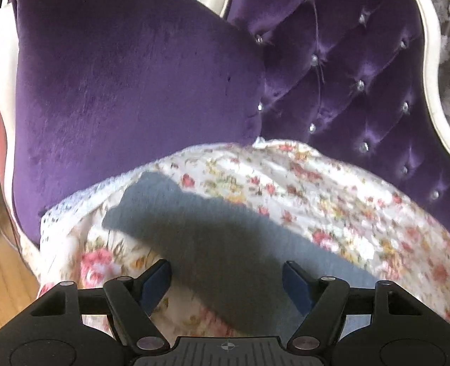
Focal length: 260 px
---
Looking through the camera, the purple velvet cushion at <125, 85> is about 8 inches away.
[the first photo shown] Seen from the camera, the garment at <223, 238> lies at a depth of 7 inches.
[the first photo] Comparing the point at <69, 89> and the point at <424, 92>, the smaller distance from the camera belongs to the point at <69, 89>.
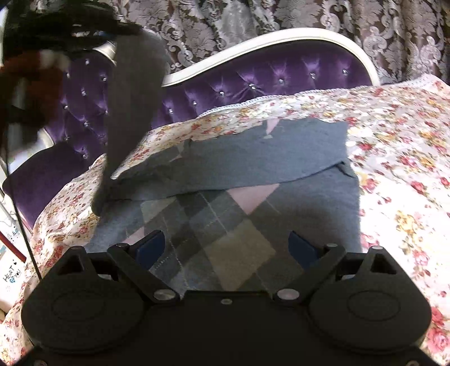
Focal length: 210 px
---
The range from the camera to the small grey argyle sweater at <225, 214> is 9 inches.
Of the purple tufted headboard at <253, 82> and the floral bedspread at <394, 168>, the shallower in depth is the floral bedspread.
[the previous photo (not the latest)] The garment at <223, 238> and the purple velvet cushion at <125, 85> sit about 6 inches from each other.
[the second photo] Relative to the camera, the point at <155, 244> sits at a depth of 4 inches.
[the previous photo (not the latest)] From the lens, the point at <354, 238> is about 9 inches away.
